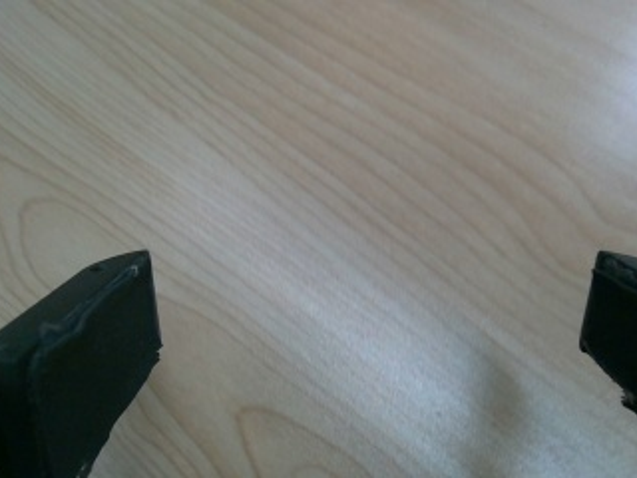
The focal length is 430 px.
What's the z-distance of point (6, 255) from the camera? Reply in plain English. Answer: In camera coordinates, point (6, 255) has a depth of 13.4 cm.
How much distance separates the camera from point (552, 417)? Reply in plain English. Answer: Looking through the camera, point (552, 417) is about 11.0 cm away.
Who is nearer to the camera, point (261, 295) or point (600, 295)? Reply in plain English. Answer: Depth-wise, of point (261, 295) and point (600, 295), the nearer is point (600, 295).
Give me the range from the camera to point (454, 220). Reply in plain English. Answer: As far as I can tell, point (454, 220) is 14.0 cm from the camera.
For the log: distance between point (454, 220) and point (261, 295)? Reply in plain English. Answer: The distance separating point (454, 220) and point (261, 295) is roughly 6.6 cm.
